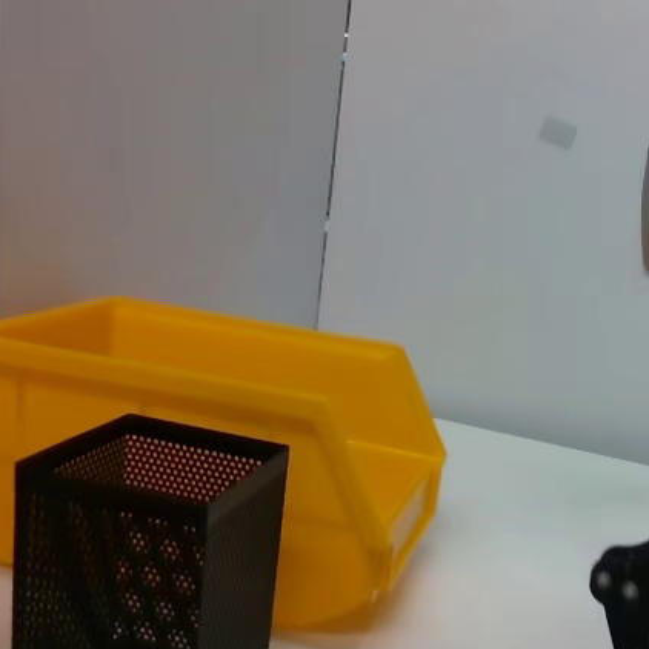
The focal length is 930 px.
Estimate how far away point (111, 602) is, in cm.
32.8
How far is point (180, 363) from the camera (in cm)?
56.2
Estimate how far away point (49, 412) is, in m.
0.445
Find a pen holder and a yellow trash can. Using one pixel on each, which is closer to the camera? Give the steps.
Pen holder: at (151, 519), depth ~ 31.7 cm
Yellow trash can: at (65, 369), depth ~ 43.4 cm
Comparison: 31.7 < 43.4
Closer: pen holder
